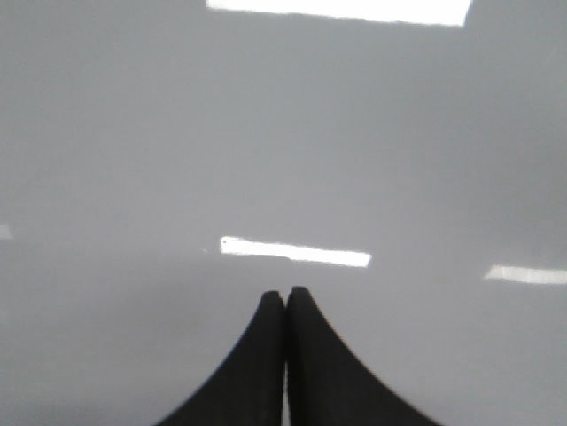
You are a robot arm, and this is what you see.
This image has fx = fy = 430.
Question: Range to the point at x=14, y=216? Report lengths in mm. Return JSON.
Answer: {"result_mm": 200}

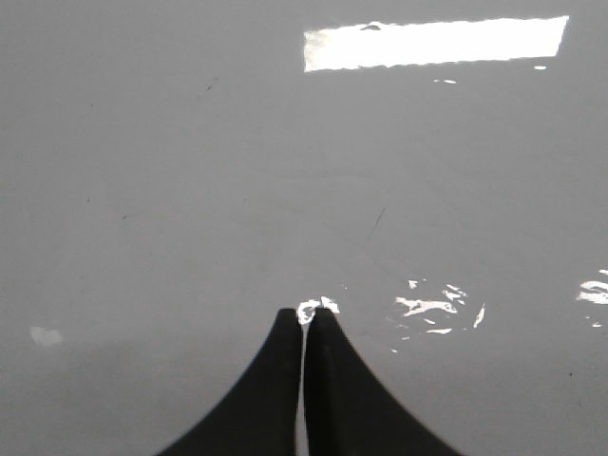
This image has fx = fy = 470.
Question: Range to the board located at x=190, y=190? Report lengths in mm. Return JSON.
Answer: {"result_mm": 226}

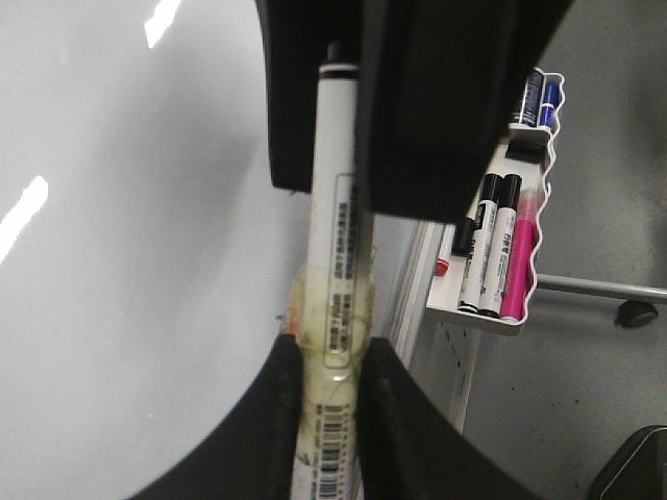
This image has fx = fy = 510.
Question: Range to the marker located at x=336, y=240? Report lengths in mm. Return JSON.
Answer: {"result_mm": 104}

